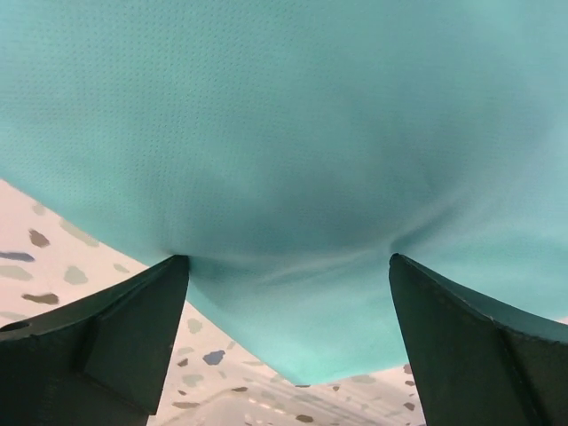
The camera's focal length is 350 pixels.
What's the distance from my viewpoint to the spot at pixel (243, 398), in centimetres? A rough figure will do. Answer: It's roughly 28cm from the lens.
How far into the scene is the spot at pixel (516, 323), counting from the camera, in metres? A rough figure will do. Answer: That's 0.08m.
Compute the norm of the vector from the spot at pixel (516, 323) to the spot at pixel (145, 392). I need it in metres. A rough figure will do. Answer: approx 0.10m
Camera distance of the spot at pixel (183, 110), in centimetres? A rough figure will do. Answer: Approximately 11cm.
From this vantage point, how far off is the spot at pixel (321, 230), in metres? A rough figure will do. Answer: Roughly 0.14m from the viewpoint.
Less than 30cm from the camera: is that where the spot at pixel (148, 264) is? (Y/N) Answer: Y.
